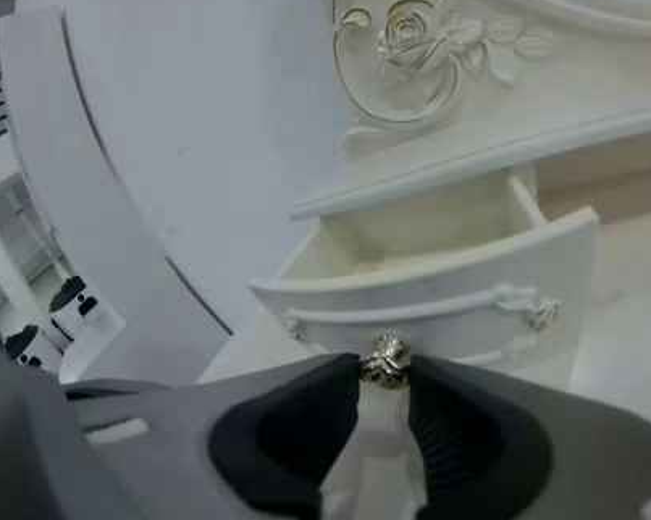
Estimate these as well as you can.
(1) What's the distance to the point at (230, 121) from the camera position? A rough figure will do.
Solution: Approximately 370 mm.
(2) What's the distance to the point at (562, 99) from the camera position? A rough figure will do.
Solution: Approximately 124 mm.
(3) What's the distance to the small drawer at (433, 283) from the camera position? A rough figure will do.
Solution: Approximately 91 mm.
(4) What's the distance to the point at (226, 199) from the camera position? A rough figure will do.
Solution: Approximately 486 mm.
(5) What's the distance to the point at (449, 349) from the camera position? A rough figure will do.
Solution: Approximately 102 mm.
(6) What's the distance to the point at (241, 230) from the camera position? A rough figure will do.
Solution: Approximately 521 mm.
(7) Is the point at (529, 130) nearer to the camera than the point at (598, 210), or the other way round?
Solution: The point at (529, 130).
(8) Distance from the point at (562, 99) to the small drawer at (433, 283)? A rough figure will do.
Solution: Approximately 229 mm.
